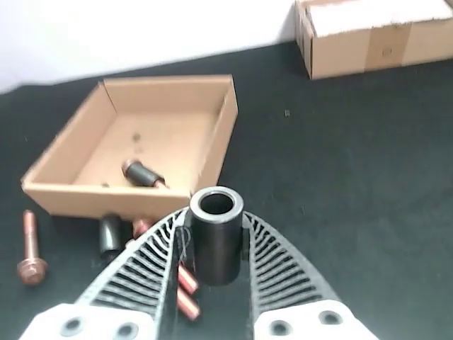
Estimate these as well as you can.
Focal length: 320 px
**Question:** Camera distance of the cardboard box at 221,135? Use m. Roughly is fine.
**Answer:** About 0.30m.

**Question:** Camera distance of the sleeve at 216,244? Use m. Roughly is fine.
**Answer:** About 0.12m.

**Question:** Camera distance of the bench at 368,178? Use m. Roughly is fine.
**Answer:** About 0.26m.

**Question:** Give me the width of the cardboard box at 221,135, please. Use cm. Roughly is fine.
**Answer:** Around 17cm, I'd say.

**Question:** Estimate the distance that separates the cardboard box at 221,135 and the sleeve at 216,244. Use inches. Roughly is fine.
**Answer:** Straight line: 8in.

